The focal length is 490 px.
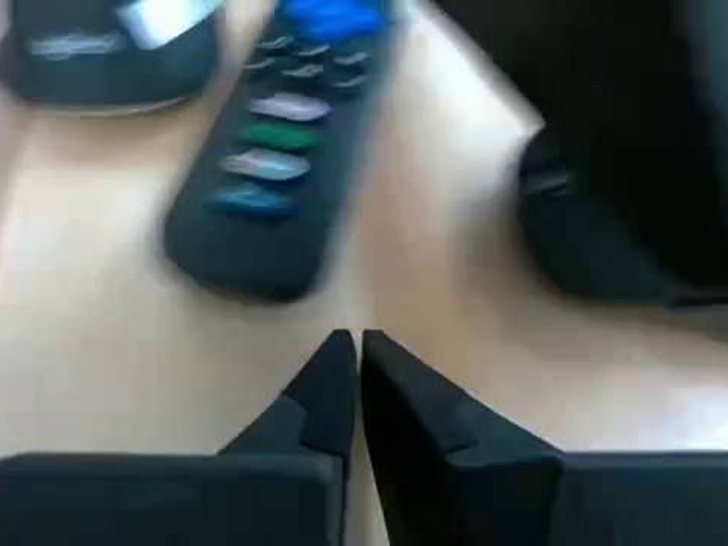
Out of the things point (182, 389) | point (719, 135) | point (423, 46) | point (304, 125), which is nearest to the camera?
point (719, 135)

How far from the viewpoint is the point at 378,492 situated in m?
0.089

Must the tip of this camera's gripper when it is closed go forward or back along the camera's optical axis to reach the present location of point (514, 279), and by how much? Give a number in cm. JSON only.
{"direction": "forward", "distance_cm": 2.3}

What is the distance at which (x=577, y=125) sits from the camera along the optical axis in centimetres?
7.0

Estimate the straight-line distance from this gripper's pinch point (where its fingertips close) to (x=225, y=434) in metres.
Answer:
0.035

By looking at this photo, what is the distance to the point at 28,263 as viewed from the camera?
0.114 metres

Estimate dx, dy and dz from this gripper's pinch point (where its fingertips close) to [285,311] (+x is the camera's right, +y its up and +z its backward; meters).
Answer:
(-0.020, 0.009, -0.008)

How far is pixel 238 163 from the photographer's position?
122 millimetres

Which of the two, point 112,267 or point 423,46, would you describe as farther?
point 423,46

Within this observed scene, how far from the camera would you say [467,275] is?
0.131 metres

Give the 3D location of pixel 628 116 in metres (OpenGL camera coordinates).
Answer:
(0.032, 0.019, -0.062)

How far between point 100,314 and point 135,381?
1.9cm

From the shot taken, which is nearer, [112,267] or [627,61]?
[627,61]

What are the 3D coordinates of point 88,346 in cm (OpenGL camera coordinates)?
(-6.3, -1.7, -10.7)

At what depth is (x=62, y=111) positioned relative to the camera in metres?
0.136

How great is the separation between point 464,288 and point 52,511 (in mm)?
109

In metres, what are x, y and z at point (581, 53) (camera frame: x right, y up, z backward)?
(0.027, 0.027, -0.063)

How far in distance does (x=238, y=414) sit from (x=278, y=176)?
5.7 centimetres

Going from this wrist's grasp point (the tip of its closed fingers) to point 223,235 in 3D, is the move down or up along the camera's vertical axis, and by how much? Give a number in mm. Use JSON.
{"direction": "up", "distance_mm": 27}

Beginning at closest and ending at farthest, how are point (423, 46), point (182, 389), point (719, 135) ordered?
point (719, 135)
point (182, 389)
point (423, 46)

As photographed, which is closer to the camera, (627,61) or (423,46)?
(627,61)

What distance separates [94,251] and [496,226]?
4.21 inches

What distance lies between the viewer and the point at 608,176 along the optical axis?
0.070 m

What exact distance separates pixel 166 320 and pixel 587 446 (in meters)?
0.100

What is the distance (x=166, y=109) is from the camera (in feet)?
0.474

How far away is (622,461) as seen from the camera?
0.037 meters

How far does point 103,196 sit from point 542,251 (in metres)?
0.118
